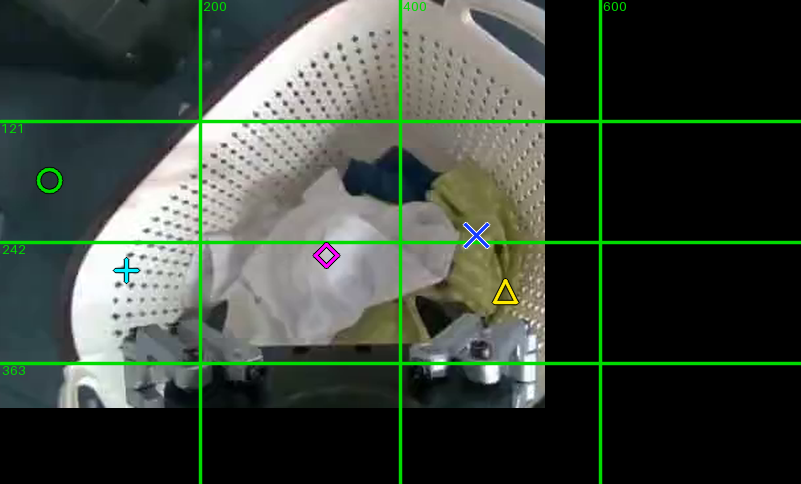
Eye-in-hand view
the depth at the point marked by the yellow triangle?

I'd say 385 millimeters.

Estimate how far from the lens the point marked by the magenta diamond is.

It's roughly 369 millimeters from the lens.

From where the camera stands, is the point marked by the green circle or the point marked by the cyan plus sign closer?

It looks like the point marked by the cyan plus sign is nearer.

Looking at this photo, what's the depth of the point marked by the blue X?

Maybe 351 millimeters.

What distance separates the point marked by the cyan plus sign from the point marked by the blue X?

I'd say 299 millimeters.

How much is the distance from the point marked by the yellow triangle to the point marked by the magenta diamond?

Best guess: 174 millimeters.

